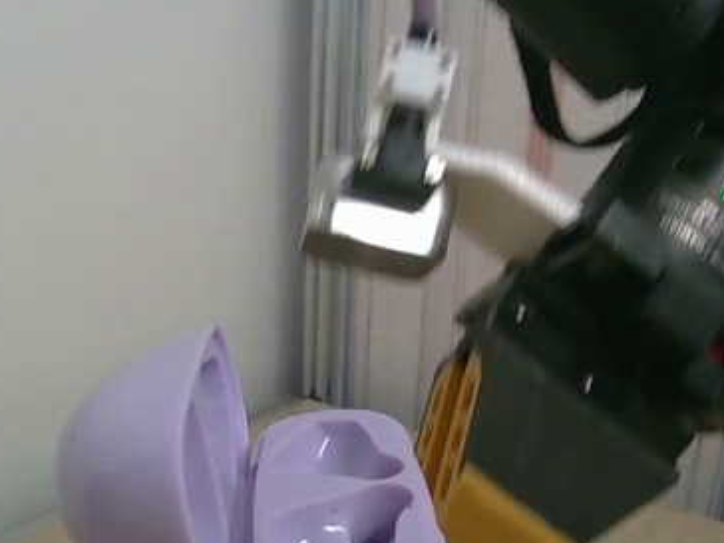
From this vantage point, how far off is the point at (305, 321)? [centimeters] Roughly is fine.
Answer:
Roughly 98 cm.
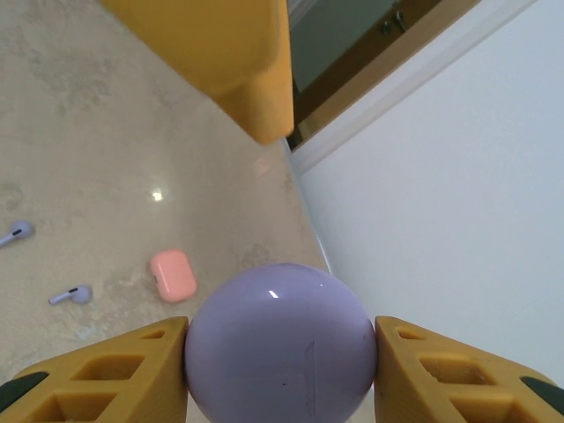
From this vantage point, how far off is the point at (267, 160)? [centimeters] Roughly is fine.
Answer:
Roughly 67 cm.
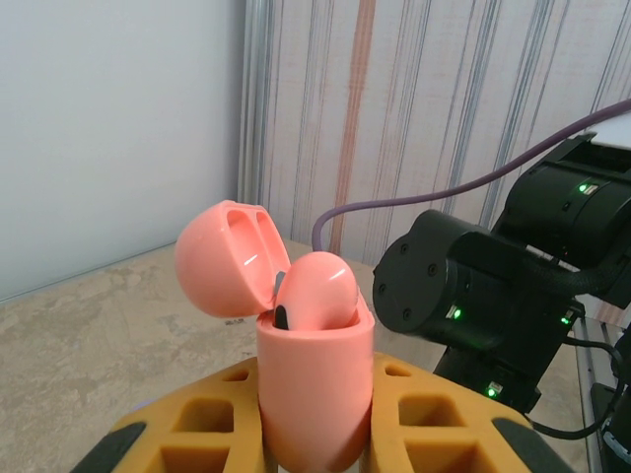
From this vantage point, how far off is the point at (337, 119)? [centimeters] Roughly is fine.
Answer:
Roughly 81 cm.
